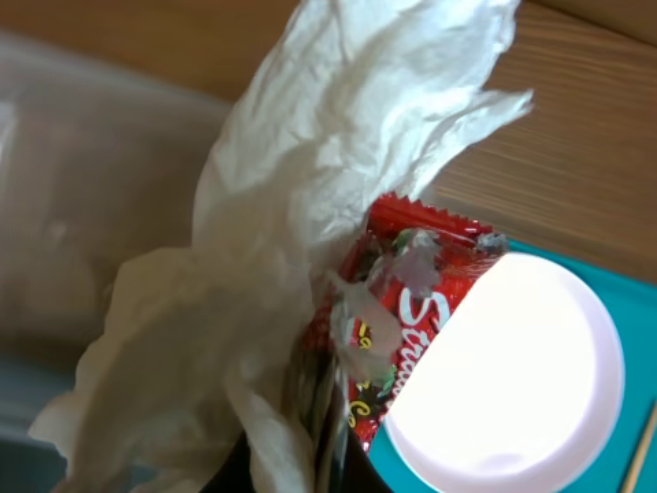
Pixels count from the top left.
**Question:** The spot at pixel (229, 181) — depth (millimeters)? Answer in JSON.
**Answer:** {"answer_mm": 130}

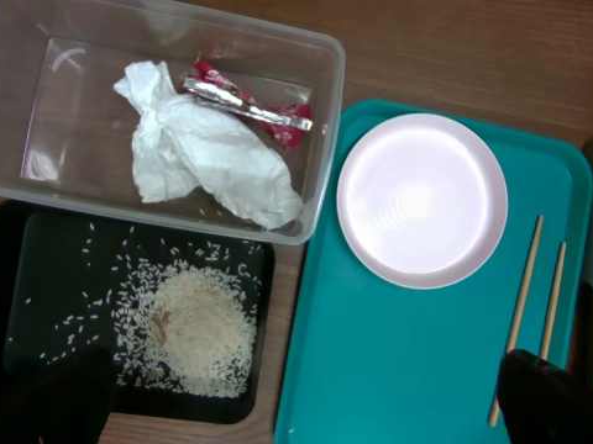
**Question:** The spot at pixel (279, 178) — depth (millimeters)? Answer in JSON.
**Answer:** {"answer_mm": 406}

